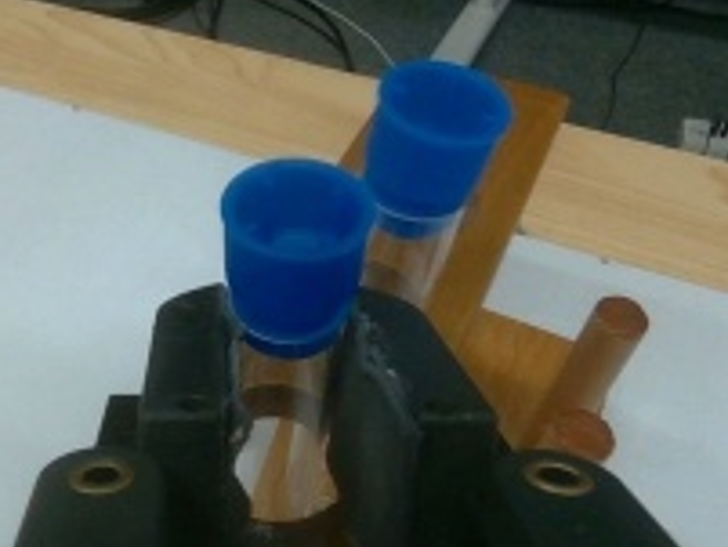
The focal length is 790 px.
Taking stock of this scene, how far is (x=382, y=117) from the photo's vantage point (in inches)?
3.86

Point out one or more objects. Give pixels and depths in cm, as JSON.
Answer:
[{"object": "blue-capped tube", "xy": [295, 269], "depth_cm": 7.6}]

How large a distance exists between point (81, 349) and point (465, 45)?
1.40 m

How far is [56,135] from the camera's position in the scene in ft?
0.94

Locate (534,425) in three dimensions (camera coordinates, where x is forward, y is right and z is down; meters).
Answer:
(0.177, 0.035, 0.033)

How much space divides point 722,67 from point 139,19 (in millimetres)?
1085

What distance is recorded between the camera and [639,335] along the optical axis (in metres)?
0.15

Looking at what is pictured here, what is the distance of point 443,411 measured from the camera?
0.248ft

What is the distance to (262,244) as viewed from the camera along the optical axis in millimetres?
80

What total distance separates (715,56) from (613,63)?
0.625 feet

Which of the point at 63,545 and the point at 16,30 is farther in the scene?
the point at 16,30

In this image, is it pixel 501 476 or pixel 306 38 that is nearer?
pixel 501 476

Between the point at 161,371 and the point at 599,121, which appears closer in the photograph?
the point at 161,371

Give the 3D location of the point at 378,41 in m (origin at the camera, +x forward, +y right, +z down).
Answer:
(1.587, 0.020, -0.448)

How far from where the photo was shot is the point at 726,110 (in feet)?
4.92

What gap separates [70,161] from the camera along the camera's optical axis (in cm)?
27.8

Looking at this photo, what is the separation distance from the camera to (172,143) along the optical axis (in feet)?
0.95

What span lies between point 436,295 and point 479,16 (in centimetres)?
155.7
